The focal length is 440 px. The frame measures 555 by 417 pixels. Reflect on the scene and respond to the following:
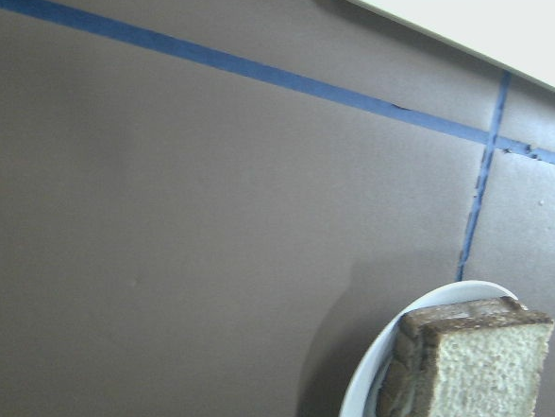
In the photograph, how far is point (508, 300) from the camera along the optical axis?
33.9 cm

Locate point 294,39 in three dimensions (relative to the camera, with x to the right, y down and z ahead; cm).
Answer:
(1.1, -10.7, 28.0)

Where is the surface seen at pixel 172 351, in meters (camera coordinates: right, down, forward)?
(-0.066, 0.090, 0.273)

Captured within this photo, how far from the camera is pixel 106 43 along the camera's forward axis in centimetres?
23.5

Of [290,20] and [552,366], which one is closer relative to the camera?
[290,20]

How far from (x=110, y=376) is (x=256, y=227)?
0.413 feet

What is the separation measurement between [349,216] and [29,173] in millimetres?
203

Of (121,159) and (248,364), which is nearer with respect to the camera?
(121,159)

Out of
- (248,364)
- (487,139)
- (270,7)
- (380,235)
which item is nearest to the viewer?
(270,7)

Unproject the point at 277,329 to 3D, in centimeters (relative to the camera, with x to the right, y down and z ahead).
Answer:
(0.0, 8.4, 30.3)

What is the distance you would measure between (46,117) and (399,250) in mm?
254

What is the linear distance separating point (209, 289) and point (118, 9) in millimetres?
169

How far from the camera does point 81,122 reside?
235 mm

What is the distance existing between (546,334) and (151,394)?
278 millimetres

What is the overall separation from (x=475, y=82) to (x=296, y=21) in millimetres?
160

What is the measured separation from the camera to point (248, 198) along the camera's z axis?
0.281 meters

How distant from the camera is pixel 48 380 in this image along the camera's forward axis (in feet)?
0.802

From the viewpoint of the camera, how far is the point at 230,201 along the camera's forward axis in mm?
277

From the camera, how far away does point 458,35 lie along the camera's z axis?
33.5 centimetres

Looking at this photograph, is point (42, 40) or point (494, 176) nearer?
point (42, 40)

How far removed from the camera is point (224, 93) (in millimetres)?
266

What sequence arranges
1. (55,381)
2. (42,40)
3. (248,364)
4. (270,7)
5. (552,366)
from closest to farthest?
(42,40) < (55,381) < (270,7) < (248,364) < (552,366)

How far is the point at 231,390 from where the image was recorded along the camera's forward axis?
0.294 meters
